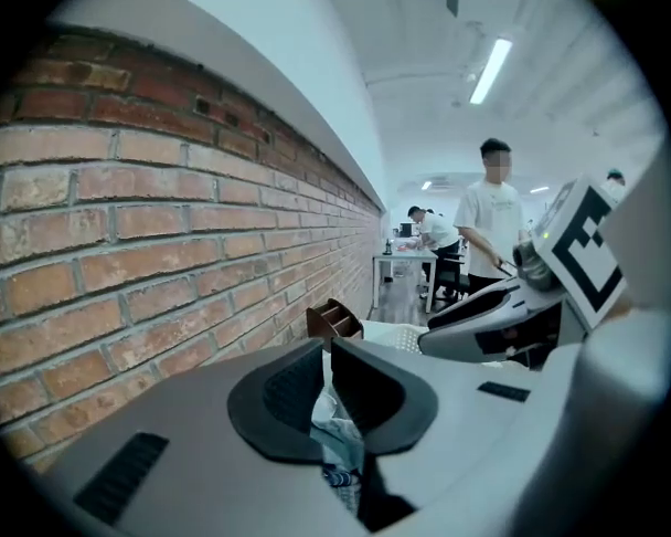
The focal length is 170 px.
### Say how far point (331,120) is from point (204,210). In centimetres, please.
They're about 46.0 centimetres apart.

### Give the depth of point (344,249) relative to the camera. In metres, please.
Somewhere near 1.002 metres.

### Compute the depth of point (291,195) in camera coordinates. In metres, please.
Roughly 0.484 metres.

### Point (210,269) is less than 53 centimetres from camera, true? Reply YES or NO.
YES

